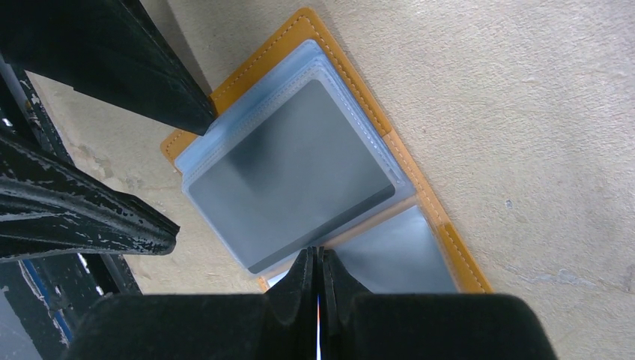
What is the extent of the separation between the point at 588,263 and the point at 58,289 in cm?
33.0

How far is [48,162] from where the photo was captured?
0.074m

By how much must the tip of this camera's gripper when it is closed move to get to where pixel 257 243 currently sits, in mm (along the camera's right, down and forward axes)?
(-29, -8, 8)

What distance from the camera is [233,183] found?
148 millimetres

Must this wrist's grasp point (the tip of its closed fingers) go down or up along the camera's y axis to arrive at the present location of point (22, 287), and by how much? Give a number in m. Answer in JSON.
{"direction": "down", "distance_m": 0.046}

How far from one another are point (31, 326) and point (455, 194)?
1.133ft

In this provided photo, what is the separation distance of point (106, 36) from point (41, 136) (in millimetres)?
151

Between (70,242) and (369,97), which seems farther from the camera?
(369,97)

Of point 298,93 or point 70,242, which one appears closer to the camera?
point 70,242

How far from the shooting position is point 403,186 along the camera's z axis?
0.128 meters

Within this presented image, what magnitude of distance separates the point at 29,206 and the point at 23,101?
185 millimetres

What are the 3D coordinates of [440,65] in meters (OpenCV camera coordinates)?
(0.043, -0.043, 0.119)

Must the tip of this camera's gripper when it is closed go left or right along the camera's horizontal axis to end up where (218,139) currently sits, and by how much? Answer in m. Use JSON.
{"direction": "left", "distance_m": 0.046}

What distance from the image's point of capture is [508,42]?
11.0cm

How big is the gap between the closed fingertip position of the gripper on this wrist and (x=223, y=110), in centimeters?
8.3

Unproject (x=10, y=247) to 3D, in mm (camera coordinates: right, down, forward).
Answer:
(-89, 18, 92)

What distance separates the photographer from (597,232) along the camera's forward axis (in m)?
0.116

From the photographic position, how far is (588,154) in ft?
0.364

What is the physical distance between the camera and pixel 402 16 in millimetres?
118

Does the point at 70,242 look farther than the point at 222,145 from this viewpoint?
No

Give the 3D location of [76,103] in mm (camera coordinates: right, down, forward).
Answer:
(-145, -47, 188)

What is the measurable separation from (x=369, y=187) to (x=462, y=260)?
0.162 ft

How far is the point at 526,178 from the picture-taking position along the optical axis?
0.392ft

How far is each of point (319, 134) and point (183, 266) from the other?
0.417ft

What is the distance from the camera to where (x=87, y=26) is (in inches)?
4.13
